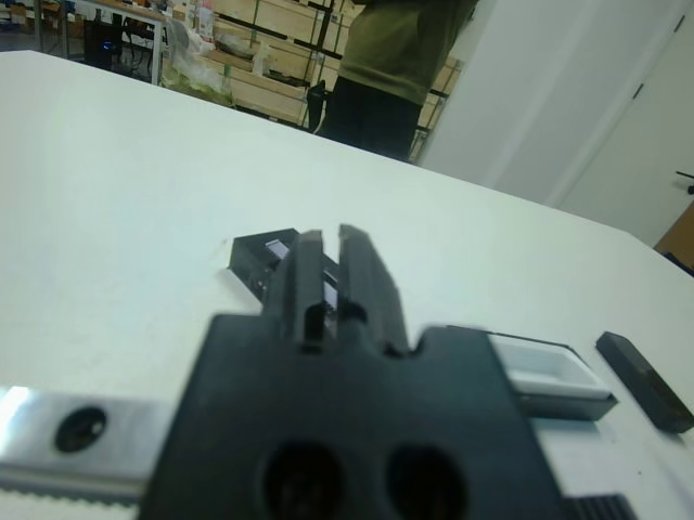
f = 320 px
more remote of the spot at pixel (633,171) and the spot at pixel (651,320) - The spot at pixel (633,171).
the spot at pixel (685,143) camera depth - 1.76 meters.
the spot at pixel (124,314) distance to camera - 0.18 meters.
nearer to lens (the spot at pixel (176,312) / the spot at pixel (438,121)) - The spot at pixel (176,312).
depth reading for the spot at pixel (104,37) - 2.80 meters.
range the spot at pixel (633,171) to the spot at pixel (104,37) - 4.32 meters.
